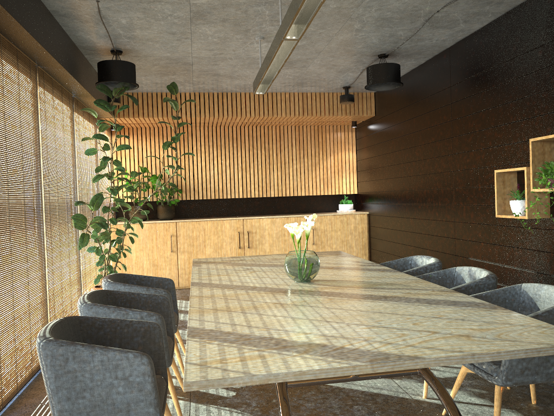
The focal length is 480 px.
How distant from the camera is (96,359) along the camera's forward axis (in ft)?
8.14

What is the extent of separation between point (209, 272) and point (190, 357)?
2.51 metres

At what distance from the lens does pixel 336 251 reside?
5.90 meters

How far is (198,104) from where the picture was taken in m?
8.34

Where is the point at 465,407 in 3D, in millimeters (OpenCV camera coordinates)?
(1412, 1489, 3592)

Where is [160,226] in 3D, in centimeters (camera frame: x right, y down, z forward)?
(-213, 33, 879)

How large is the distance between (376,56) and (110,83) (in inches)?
138

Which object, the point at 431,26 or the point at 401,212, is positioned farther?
the point at 401,212

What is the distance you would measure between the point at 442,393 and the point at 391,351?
0.70 meters

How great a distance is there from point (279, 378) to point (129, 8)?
13.3ft

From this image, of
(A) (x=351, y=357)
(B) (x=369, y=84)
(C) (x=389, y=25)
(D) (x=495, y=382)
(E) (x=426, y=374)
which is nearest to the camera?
(A) (x=351, y=357)

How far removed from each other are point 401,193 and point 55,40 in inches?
214

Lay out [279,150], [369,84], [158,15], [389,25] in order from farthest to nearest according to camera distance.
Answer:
[279,150]
[369,84]
[389,25]
[158,15]

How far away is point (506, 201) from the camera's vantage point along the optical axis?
501 cm

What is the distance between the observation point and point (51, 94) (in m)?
5.41

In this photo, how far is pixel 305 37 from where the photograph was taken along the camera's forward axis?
5.68 metres

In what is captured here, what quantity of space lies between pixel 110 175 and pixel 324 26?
346 cm

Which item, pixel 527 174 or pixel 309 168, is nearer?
pixel 527 174

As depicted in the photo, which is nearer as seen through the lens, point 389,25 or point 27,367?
point 27,367

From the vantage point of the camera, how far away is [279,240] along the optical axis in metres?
9.15

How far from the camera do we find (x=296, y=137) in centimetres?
979

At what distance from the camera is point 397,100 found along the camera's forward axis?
7.89 metres

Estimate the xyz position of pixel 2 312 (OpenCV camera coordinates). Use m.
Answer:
(-2.21, 0.84, 3.86)
